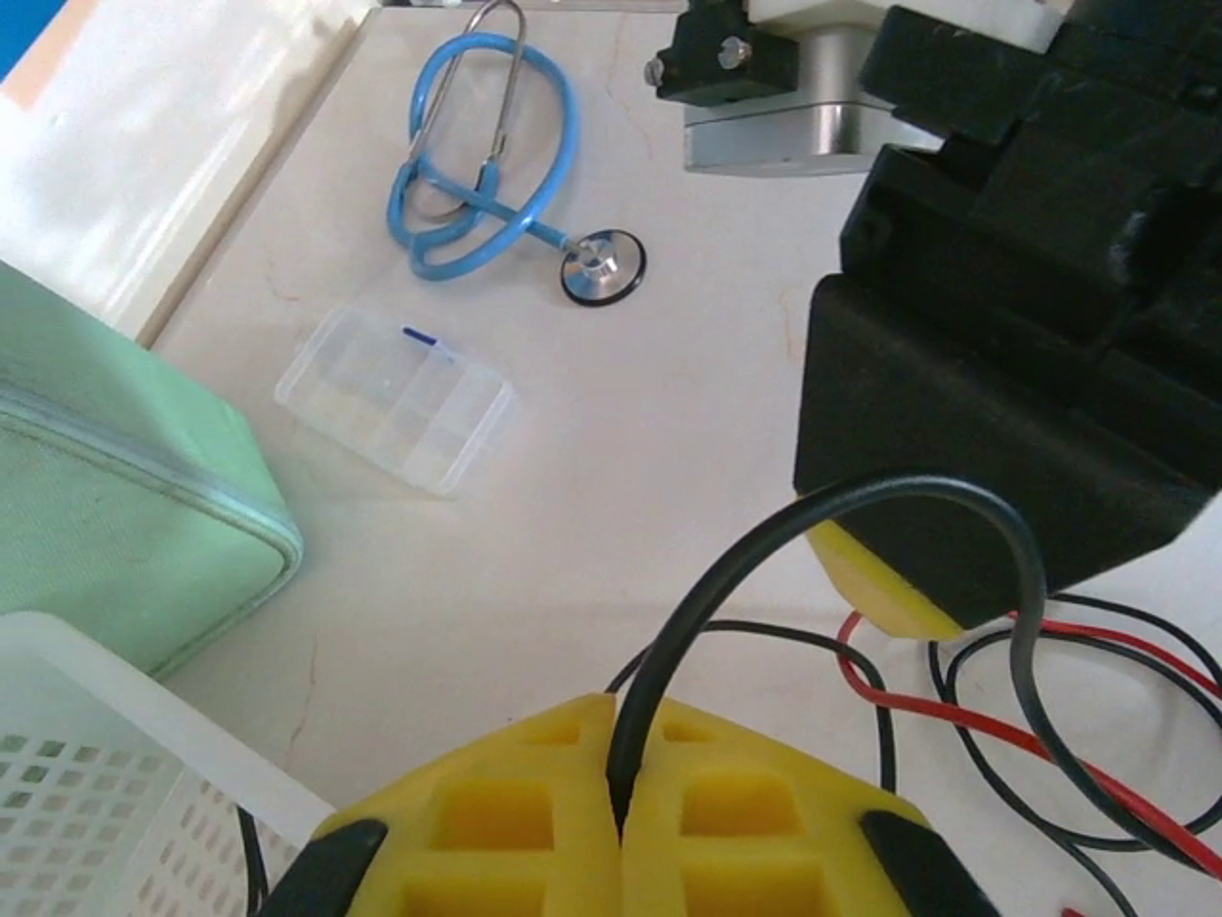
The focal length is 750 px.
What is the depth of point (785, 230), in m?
0.363
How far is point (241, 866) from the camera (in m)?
0.312
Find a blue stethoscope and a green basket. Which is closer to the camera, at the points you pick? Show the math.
Blue stethoscope: at (604, 262), depth ≈ 37.6 cm
Green basket: at (149, 533), depth ≈ 29.0 cm
Compare the depths: 29.0 < 37.6
Closer to the camera: green basket
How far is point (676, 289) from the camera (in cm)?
36.8
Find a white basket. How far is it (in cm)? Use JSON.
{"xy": [125, 788], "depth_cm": 32.2}
